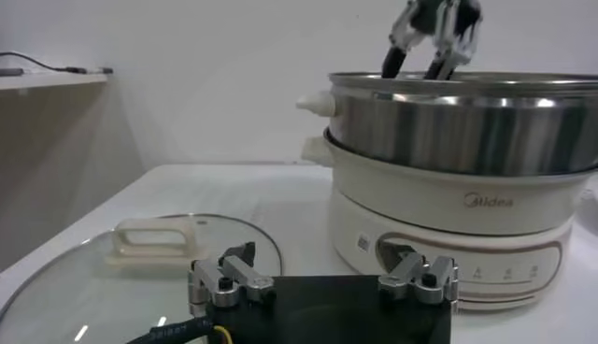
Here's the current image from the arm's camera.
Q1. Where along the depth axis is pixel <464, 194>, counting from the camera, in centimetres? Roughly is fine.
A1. 26

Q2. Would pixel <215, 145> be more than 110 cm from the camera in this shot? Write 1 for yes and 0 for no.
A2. 0

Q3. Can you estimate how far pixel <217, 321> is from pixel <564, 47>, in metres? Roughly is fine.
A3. 0.84

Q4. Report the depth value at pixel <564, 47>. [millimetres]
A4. 634

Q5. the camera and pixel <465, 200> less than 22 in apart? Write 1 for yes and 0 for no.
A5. 1

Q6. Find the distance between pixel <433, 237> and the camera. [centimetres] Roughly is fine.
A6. 28

